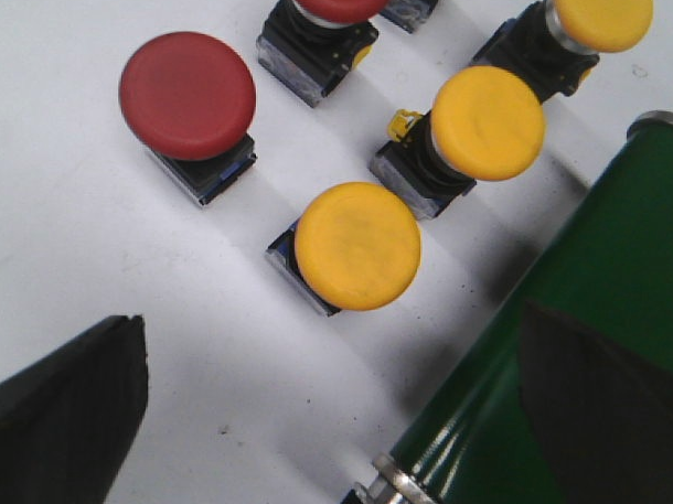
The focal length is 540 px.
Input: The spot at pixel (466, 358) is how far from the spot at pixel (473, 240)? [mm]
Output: They're about 83 mm apart.
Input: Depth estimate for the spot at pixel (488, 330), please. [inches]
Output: The spot at pixel (488, 330) sits about 7.0 in away.
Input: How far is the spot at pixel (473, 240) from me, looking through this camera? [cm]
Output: It's roughly 24.7 cm from the lens.
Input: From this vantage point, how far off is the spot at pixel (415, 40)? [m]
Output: About 0.254 m.
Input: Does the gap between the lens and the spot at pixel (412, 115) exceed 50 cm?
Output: No
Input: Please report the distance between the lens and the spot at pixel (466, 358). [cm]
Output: Around 17.7 cm.
